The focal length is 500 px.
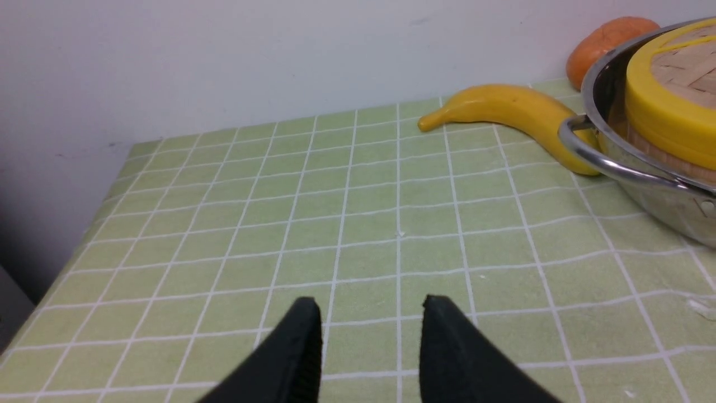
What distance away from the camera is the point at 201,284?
38.0 cm

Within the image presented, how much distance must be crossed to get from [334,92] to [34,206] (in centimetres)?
43.8

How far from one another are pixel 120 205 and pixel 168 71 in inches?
6.12

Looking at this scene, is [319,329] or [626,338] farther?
[626,338]

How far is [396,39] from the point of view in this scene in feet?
1.70

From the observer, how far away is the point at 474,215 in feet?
1.28

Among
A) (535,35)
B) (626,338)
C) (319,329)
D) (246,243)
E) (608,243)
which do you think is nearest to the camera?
(319,329)

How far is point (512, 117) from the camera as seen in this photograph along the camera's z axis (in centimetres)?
46.1

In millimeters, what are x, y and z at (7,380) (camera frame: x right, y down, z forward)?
(-233, 114, 333)

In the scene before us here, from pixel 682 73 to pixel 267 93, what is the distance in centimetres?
38.9

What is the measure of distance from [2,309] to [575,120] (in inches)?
22.86

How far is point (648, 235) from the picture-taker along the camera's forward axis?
0.34m

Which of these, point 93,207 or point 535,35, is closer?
point 535,35

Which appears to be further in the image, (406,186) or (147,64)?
(147,64)

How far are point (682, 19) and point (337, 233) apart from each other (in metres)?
0.41

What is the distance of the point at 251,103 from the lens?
568mm

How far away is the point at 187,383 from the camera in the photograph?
1.014ft

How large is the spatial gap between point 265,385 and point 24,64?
607mm

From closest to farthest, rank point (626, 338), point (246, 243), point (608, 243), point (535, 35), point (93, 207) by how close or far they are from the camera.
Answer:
point (626, 338) → point (608, 243) → point (246, 243) → point (535, 35) → point (93, 207)

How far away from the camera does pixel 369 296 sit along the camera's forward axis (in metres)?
0.34

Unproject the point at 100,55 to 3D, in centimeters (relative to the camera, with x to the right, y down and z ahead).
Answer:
(-27.3, -16.0, 53.5)

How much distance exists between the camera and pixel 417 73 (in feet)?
1.78

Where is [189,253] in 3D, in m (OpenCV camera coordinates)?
(-0.139, 0.038, 0.413)
